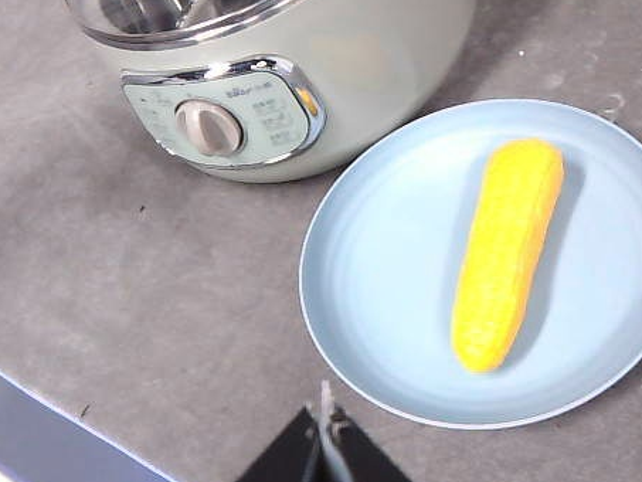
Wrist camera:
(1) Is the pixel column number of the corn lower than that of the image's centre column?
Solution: no
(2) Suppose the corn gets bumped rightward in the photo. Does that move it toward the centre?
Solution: no
